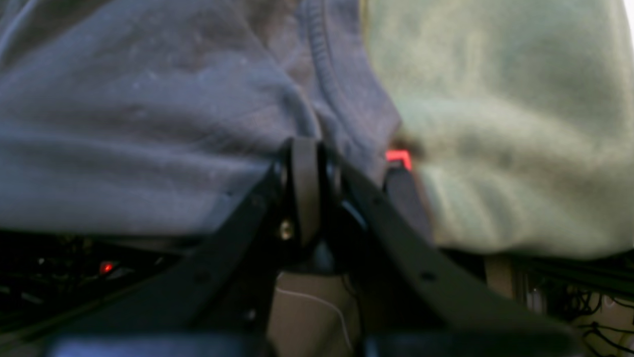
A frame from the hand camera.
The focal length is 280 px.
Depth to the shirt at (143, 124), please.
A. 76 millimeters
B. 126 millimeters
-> B. 126 millimeters
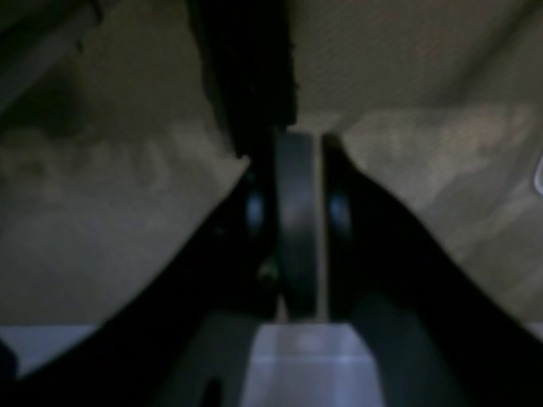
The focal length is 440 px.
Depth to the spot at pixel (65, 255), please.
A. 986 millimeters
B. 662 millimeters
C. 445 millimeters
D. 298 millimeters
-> A. 986 millimeters
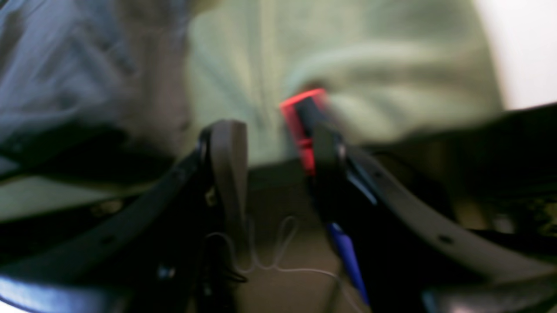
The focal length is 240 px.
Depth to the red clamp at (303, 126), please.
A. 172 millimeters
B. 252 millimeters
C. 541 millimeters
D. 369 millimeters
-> A. 172 millimeters
